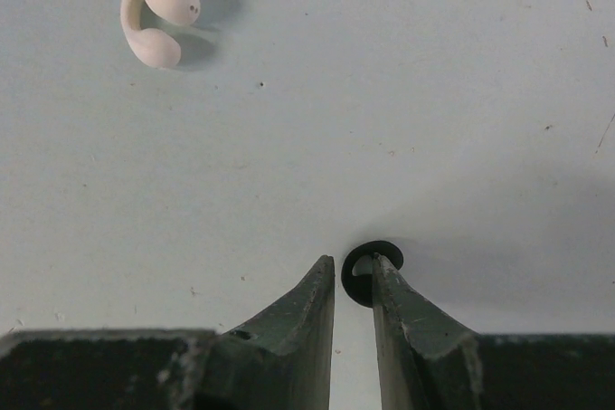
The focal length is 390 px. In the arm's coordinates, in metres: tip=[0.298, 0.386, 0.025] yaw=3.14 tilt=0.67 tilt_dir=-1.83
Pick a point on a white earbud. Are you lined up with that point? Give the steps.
White earbud: at (155, 47)
Where the gripper would land if lowered straight down: (349, 257)
Offset right in the picture ≈ -0.062 m
Offset up in the picture ≈ 0.075 m
Picture right, in the arm's axes = (cos(yaw), sin(yaw)) = (cos(3.14), sin(3.14)) = (-1.000, 0.002)
Picture up, in the arm's axes = (-sin(yaw), cos(yaw)) = (-0.002, -1.000)
Move = offset right · picture right + offset up · picture up = -0.062 · (-1.000, 0.002) + 0.075 · (-0.002, -1.000) = (0.062, -0.075) m
New position = tip + move = (0.298, 0.386) + (0.062, -0.075) = (0.360, 0.311) m
Distance to move = √(0.062² + (-0.075)²) = 0.097 m
Lined up (within 0.02 m)? 0.097 ≥ 0.02, so no
